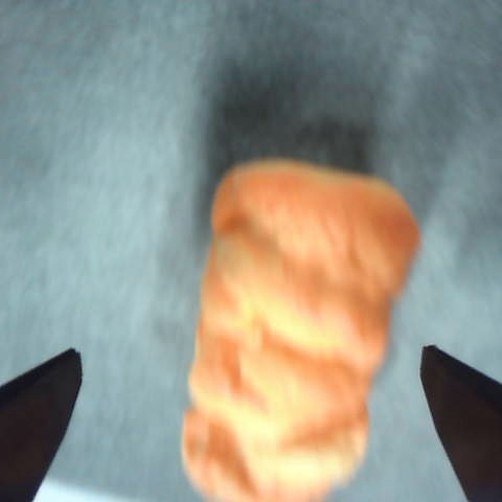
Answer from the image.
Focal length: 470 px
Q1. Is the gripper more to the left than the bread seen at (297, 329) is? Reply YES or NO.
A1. YES.

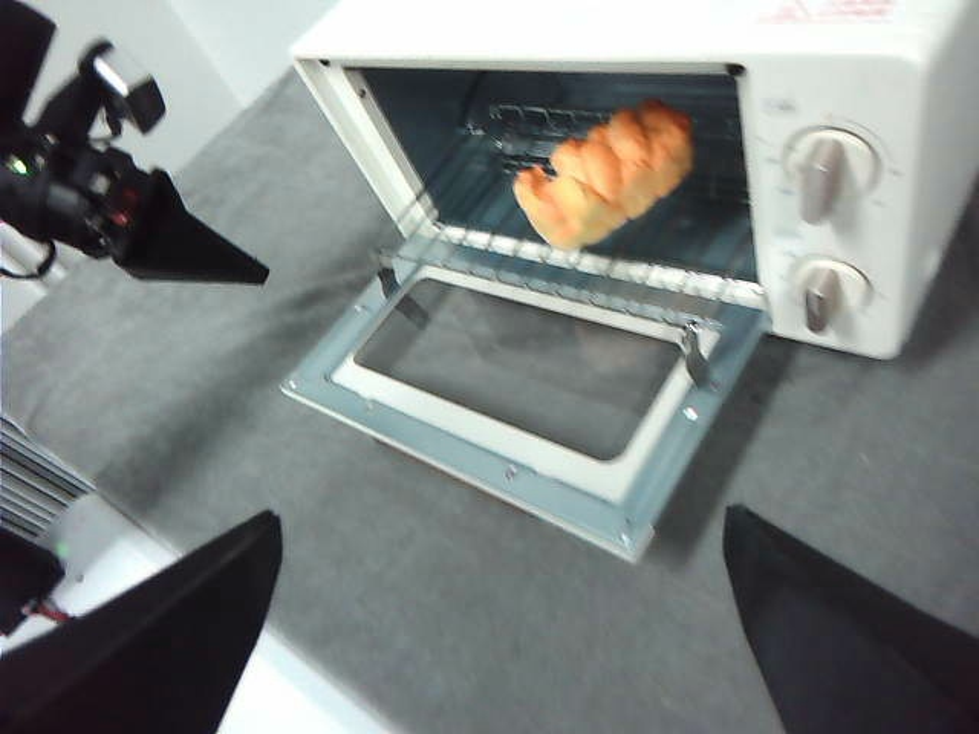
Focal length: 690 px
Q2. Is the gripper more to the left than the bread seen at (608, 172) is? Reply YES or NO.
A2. YES.

